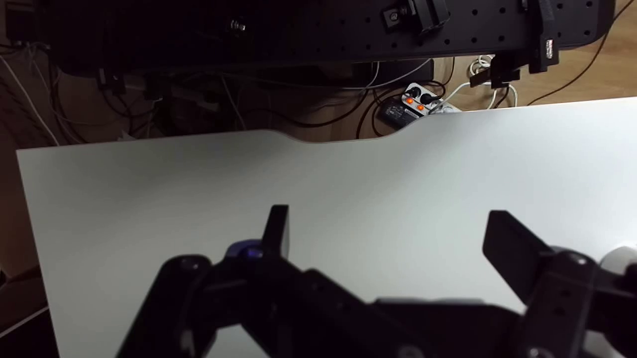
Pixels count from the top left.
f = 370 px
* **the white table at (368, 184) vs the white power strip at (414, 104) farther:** the white power strip
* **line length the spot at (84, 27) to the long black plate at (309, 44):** 10.7 in
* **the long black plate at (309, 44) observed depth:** 17.2 in
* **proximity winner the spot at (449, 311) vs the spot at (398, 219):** the spot at (449, 311)
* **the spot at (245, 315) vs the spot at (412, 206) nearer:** the spot at (245, 315)
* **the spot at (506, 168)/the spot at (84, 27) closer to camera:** the spot at (84, 27)
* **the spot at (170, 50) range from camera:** 17.4 in
